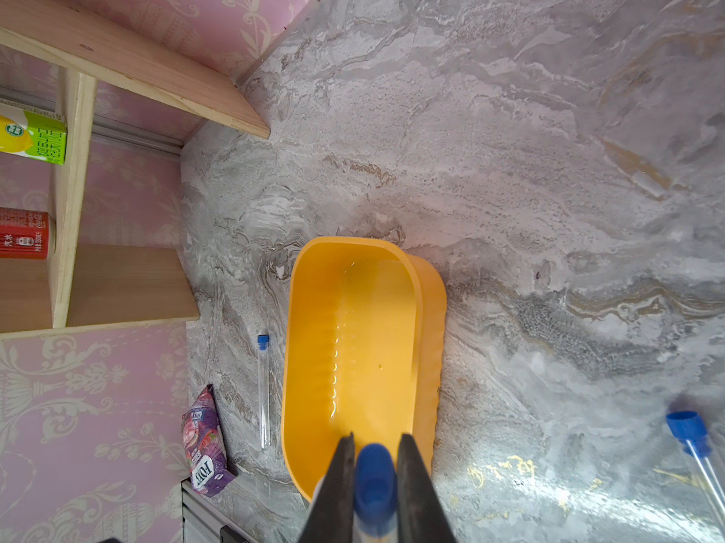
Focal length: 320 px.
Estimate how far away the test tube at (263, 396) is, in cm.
46.5
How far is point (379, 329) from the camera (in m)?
0.335
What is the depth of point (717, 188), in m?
0.179
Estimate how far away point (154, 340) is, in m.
0.698
